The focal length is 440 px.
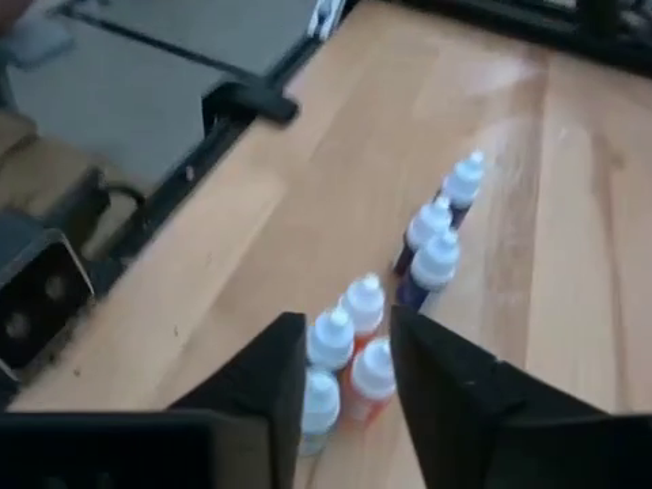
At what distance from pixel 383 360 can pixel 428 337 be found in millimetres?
69

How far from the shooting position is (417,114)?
0.316 meters

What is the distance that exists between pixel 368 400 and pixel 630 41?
0.424 m

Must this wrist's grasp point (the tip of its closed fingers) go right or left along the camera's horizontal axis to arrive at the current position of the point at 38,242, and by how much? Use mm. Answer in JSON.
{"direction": "left", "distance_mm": 102}

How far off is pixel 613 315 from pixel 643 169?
14.7 cm

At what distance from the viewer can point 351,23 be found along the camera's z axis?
0.395 m

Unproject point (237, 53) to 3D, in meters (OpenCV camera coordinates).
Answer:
(-0.385, -0.821, 1.872)

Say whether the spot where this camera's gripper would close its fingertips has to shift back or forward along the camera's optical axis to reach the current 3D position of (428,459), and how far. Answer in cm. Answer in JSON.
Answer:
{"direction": "back", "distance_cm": 2.8}

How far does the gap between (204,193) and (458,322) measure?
0.480 ft

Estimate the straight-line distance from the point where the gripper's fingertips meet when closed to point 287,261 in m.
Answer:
0.110

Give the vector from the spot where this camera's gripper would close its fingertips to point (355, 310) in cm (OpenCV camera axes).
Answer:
(0.5, 0.4, 4.8)

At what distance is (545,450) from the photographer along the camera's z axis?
0.048 m

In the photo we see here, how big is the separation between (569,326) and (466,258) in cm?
5.8

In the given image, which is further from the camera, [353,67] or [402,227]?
[353,67]

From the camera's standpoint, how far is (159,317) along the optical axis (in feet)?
0.610

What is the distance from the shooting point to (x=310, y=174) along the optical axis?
25.9cm

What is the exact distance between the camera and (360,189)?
257 millimetres

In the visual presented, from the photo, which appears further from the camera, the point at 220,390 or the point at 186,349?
the point at 186,349

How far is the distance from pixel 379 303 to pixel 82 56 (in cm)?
197.2

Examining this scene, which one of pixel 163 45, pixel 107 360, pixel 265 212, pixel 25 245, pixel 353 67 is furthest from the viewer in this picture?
pixel 163 45

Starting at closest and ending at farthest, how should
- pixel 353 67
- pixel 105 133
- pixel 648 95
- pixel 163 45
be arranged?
pixel 353 67
pixel 648 95
pixel 105 133
pixel 163 45

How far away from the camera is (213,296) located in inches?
7.76

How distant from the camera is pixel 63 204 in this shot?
16.7cm

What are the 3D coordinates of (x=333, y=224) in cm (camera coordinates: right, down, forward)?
(0.4, -1.1, 23.7)

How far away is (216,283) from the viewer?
0.661 feet

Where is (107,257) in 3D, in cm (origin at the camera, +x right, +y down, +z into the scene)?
(-10.3, 0.6, 20.1)
